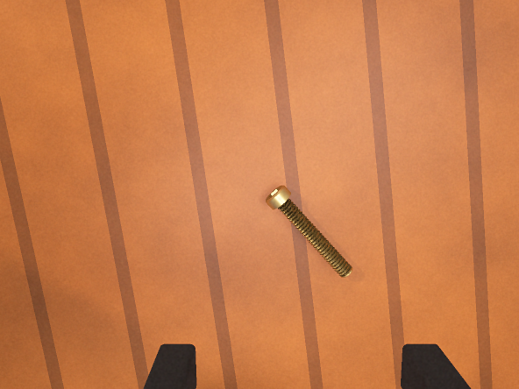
### Is the bolt at a distance of less than 5 centimeters from the tips of the gripper fingers? True or false?
false

### How much lateral travel brings the tool tip in line with point (262, 291) (centimetres)?
left: 0.7 centimeters

### How far to go forward till I'm level with point (262, 291) (centimetres)?
11.4 centimeters

### So if I just push forward from here, do I pass within 4.1 centimeters of point (419, 284)? True or false?
false

### Need depth of point (419, 284) from the camera. Measure in centimetres.
22.6 centimeters

